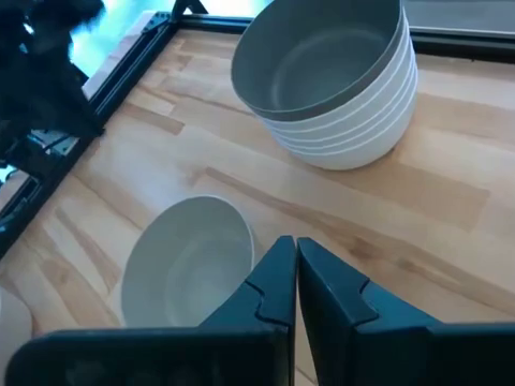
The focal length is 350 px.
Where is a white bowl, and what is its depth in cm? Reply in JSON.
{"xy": [191, 261], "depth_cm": 40.9}
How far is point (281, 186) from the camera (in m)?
0.408
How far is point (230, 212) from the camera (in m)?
0.363
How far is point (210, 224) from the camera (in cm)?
39.9
